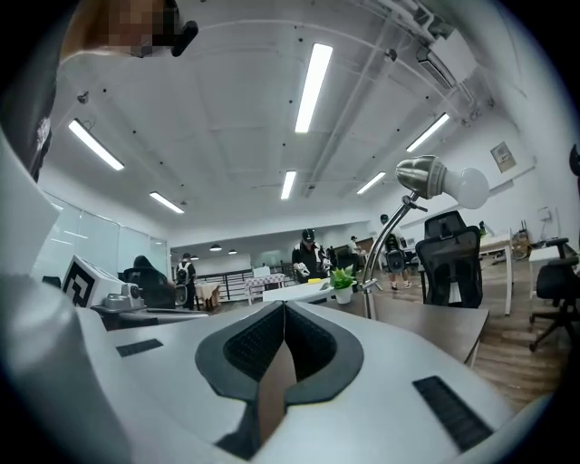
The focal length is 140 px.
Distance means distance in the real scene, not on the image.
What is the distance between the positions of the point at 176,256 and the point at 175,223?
143.9 centimetres

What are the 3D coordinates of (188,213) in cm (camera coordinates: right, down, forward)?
(-351.1, -64.4, 413.1)

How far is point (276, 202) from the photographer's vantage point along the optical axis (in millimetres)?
4720

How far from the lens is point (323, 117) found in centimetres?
213.6

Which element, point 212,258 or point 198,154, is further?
point 212,258

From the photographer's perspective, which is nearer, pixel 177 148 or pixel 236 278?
pixel 177 148

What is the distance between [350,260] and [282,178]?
9.974 feet

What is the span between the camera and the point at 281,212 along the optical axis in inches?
183.81

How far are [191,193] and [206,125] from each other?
2.526m

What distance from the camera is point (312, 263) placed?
75.82 inches

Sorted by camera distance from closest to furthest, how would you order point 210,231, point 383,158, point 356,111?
1. point 356,111
2. point 383,158
3. point 210,231

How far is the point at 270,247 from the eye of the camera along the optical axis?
484.4 cm

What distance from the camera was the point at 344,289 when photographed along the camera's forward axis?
0.732 m

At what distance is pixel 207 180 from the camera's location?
11.150ft

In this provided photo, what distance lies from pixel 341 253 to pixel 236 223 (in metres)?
3.400

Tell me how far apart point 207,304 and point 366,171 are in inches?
245.85

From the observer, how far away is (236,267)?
15.031ft

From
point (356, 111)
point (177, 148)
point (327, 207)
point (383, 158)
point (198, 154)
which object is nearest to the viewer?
point (356, 111)

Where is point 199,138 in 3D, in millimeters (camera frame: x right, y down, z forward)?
(-1797, -1872, 2134)

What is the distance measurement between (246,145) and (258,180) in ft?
4.404

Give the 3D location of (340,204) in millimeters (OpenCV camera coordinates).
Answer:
(1954, -1071, 5097)

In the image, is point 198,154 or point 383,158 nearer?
point 198,154

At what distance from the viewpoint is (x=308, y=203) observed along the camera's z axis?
193.04 inches
